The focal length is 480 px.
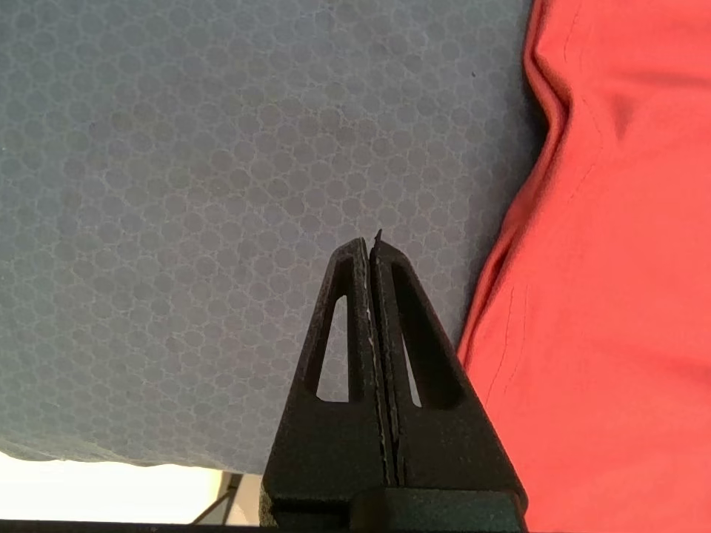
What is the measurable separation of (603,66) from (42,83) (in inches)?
7.81

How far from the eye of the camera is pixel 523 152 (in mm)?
185

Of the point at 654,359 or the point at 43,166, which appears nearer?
the point at 43,166

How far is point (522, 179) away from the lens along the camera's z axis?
0.611 feet

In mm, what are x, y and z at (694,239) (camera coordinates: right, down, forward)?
(143, -11, 212)

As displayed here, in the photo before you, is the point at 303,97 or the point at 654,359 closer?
the point at 303,97

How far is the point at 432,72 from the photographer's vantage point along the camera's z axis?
17.3 centimetres

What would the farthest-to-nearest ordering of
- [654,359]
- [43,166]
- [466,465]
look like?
[654,359] > [43,166] > [466,465]

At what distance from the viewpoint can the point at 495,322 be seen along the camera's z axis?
0.190 metres

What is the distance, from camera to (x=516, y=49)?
178 mm

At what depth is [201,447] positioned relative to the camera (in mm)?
200

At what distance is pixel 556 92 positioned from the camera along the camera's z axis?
0.171 metres

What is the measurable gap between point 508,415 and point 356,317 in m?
0.155

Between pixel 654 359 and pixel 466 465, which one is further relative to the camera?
pixel 654 359

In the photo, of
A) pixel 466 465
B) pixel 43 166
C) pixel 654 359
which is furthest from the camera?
pixel 654 359

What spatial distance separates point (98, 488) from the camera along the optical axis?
73.0cm

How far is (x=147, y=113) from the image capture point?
15.8 cm

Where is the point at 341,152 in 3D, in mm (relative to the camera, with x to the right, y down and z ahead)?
(-5, -40, 170)

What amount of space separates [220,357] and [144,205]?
6.2cm

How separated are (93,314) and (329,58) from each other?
12.3cm

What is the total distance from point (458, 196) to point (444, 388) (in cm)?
10.1

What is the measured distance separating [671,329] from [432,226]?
0.137 metres

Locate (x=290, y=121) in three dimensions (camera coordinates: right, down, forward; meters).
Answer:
(-0.023, -0.050, 0.166)
